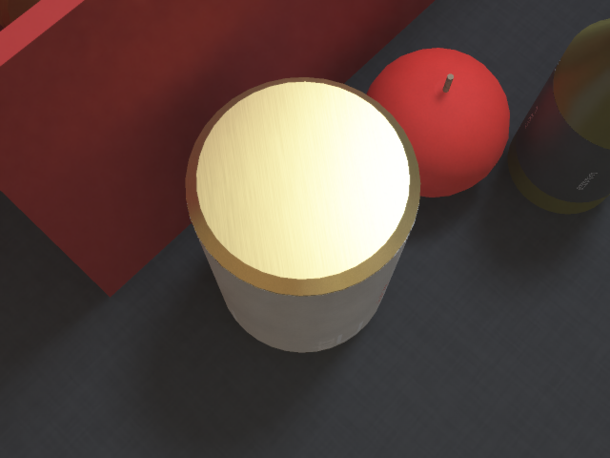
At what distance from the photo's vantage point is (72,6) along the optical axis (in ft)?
0.599

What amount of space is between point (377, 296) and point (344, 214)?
0.190 feet

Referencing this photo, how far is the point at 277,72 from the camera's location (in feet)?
0.984

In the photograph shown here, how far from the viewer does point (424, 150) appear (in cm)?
30.2

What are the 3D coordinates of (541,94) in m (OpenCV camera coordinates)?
(0.097, -0.055, 0.307)

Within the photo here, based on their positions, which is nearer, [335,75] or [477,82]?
[477,82]

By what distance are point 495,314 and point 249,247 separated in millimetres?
149

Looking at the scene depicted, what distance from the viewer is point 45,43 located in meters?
0.183

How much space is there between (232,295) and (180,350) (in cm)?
7.4

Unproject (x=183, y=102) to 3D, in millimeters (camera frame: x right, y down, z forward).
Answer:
(-42, -43, 258)

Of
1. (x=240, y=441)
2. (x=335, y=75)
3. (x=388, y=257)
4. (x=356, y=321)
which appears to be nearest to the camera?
(x=388, y=257)

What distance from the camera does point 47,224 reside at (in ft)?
0.808

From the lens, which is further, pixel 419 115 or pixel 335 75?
pixel 335 75

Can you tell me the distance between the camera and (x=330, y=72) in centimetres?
34.3

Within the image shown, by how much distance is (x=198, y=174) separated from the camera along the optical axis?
0.233 metres

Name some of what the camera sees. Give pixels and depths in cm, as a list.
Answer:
- can (302, 208): 23.0 cm

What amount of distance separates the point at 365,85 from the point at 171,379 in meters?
0.166

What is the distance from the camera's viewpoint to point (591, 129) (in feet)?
0.907
